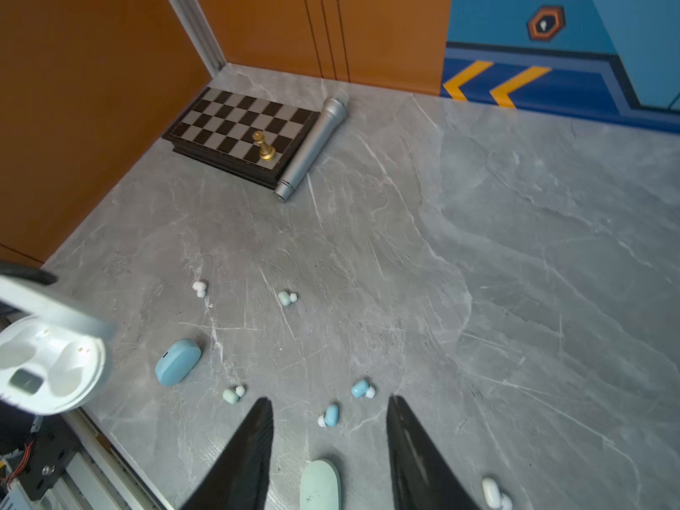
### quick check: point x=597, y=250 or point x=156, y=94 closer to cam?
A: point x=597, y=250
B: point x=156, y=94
A: point x=597, y=250

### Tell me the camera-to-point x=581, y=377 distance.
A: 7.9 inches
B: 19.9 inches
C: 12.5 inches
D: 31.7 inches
C: 12.5 inches

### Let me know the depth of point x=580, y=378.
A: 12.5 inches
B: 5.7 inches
A: 12.5 inches

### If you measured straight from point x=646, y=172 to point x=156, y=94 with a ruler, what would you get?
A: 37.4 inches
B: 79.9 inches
A: 37.4 inches

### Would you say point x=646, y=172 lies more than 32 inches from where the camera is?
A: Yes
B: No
B: No

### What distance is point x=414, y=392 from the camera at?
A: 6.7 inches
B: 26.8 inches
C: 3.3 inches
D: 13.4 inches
D: 13.4 inches

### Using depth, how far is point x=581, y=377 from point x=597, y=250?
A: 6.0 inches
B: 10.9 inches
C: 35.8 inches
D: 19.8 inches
A: 6.0 inches

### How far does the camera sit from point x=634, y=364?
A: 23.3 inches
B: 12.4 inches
B: 12.4 inches

